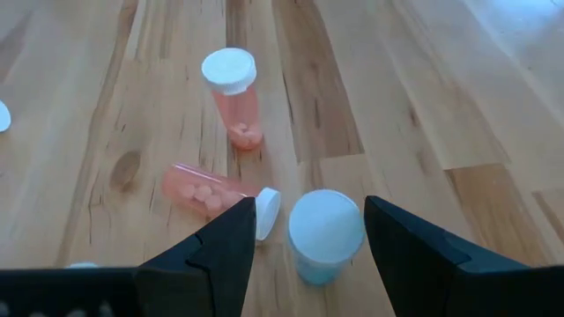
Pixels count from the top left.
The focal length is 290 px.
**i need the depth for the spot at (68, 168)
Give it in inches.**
7.2

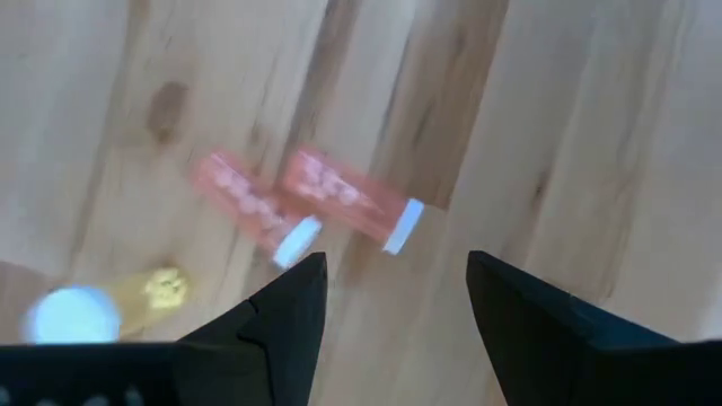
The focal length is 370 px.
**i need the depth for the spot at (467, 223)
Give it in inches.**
7.1

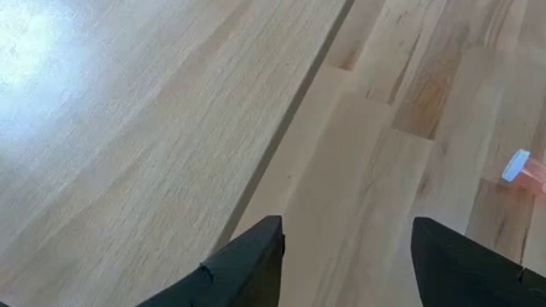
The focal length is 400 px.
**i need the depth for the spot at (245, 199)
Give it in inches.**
6.7

